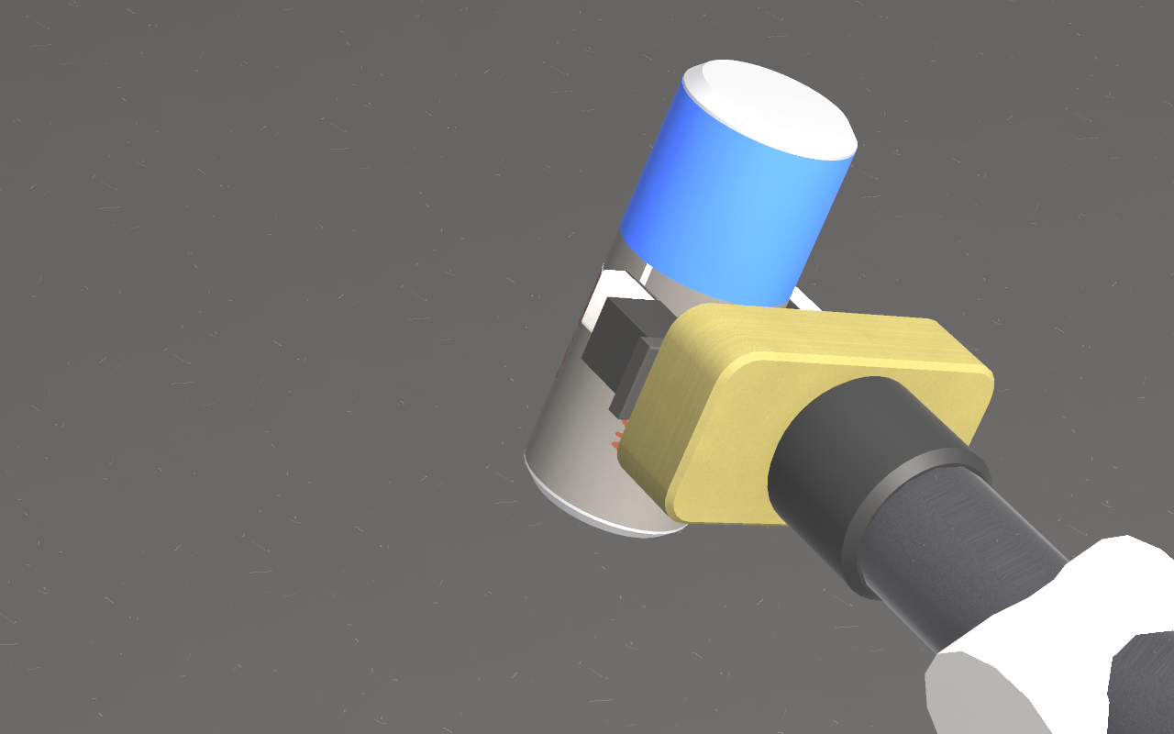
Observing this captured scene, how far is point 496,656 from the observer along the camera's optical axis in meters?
2.226

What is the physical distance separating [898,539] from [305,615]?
49.53 inches

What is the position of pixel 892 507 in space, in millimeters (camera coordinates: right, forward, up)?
(80, 1015, -37)

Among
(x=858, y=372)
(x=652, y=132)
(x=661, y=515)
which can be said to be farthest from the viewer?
(x=652, y=132)

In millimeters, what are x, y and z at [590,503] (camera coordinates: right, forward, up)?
(1, 1111, -39)

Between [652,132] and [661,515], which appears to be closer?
[661,515]

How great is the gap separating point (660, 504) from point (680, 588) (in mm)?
1225

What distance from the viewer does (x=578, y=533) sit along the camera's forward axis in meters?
2.286

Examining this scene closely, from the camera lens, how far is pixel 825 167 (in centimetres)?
107.3

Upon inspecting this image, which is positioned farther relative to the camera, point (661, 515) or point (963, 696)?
point (661, 515)

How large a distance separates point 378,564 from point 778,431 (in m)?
1.238

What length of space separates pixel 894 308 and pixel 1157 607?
144.4 centimetres

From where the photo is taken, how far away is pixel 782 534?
7.516 ft

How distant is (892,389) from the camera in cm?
104.5

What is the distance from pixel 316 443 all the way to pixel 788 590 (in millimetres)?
299

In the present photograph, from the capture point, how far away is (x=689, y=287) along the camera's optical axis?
3.551ft

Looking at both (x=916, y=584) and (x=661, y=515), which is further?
(x=661, y=515)

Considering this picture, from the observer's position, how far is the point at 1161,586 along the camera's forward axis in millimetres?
973

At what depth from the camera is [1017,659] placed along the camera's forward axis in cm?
95.7

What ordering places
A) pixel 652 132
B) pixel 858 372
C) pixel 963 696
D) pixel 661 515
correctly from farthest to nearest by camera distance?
pixel 652 132, pixel 661 515, pixel 858 372, pixel 963 696

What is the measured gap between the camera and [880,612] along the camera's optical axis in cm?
225.6

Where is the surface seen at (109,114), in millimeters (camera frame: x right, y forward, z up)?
(-309, 2495, 163)

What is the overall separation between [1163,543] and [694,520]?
4.232 ft
